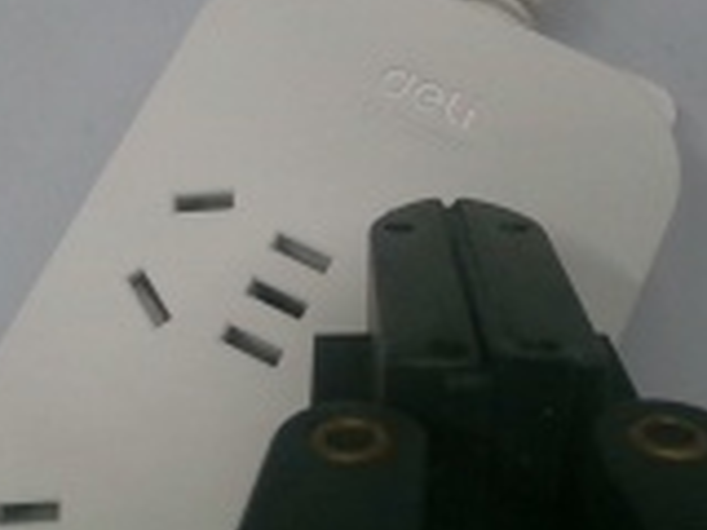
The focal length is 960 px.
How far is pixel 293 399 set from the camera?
113 millimetres

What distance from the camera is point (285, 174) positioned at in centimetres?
12.0

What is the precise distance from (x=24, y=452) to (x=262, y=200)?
0.135ft

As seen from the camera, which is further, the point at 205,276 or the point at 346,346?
the point at 205,276

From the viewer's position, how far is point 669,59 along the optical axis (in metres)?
0.154

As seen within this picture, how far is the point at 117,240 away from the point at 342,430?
0.057 m

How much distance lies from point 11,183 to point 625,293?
99 mm

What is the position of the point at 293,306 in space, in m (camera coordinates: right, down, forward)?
(-0.007, 0.005, 0.116)

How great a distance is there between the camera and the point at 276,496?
0.065 metres

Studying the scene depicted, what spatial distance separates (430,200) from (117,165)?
4.0cm

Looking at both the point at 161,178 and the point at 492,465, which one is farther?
the point at 161,178

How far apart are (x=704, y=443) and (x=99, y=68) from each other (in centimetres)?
12.3

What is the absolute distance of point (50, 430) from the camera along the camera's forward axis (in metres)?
0.114

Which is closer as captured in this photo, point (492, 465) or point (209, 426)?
point (492, 465)

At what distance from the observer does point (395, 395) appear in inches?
2.89

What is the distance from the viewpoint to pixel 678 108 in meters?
0.152

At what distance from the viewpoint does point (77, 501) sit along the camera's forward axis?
0.366 ft

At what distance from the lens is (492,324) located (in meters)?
0.075

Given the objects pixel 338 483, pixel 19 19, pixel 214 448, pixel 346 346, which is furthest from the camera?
pixel 19 19

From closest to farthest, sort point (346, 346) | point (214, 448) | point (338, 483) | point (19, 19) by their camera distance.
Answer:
point (338, 483) < point (346, 346) < point (214, 448) < point (19, 19)

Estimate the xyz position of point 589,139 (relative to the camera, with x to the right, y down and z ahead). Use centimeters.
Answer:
(2.9, -1.6, 11.9)

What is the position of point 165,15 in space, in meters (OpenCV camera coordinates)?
(-0.032, -0.043, 0.162)

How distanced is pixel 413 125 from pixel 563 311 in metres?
0.049
